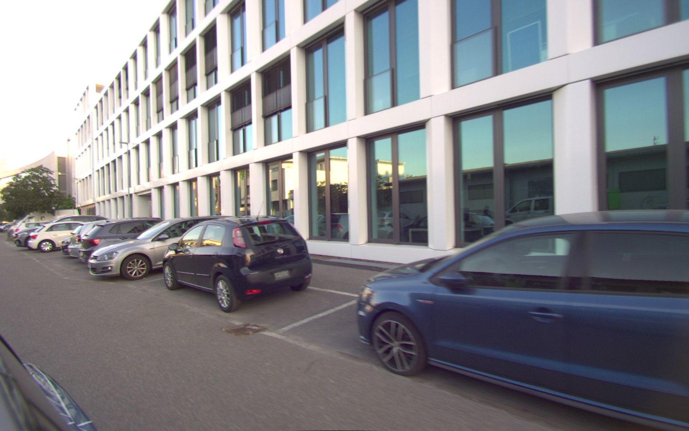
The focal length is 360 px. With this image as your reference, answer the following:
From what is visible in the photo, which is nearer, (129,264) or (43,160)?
(129,264)

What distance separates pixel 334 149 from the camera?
1127cm

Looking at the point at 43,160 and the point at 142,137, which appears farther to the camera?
the point at 43,160

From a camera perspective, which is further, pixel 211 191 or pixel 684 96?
pixel 211 191

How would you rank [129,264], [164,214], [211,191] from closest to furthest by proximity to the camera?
1. [129,264]
2. [211,191]
3. [164,214]

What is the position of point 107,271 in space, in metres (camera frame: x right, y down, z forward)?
(-5.63, 1.35, 8.68)

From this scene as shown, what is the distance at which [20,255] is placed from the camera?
17379mm

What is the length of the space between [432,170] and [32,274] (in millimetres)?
11717

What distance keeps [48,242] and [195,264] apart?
15857 millimetres

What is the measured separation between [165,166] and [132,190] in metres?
7.91

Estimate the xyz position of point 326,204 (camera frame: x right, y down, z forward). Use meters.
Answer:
(-0.41, -0.29, 11.25)

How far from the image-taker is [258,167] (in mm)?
13898

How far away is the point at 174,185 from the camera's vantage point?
21.7m

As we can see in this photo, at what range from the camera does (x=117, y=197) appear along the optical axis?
3167 cm

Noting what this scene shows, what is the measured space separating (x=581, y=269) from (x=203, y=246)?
5.75 m

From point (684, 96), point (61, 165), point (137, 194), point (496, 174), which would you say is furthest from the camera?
point (61, 165)

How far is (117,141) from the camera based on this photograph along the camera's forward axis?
1254 inches

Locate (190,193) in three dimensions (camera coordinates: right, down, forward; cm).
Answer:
(-830, -112, 1993)

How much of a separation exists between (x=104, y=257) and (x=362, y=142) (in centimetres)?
715

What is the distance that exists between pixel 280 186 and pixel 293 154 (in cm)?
170

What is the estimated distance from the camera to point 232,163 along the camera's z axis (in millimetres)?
15199

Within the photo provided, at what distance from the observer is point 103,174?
3778 cm

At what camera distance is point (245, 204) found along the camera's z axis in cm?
1514
